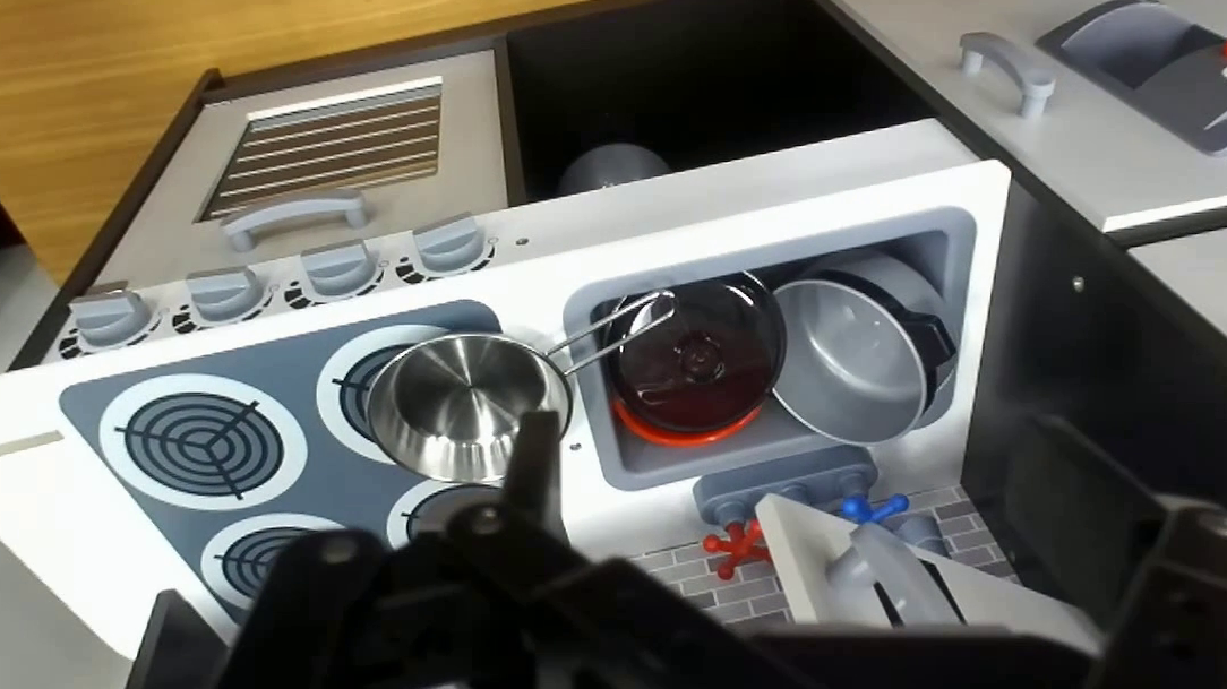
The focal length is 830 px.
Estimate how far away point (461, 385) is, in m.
0.511
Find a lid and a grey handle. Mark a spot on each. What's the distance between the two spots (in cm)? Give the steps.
Lid: at (693, 377), depth ≈ 54.5 cm
Grey handle: at (989, 46), depth ≈ 54.9 cm
Difference across the image ≈ 29.4 cm
Depth difference = 54.9 - 54.5 = 0.4 cm
Distance = √(difference across the image² + depth difference²) = √(29.4² + 0.4²) = 29.4 cm
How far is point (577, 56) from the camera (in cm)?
86.0
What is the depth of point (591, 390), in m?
0.531
